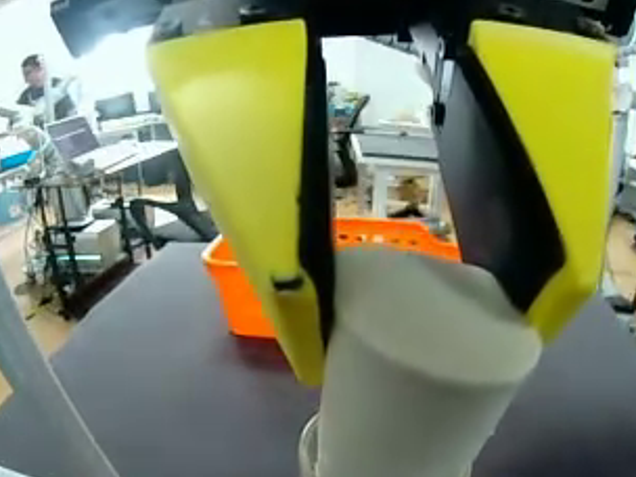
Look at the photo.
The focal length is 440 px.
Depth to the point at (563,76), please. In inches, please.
3.1 in
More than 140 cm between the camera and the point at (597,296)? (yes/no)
no
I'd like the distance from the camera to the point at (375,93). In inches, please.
191.2 in
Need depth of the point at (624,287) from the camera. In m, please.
2.530 m
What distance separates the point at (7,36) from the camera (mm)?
3995 mm
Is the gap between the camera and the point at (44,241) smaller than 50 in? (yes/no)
no
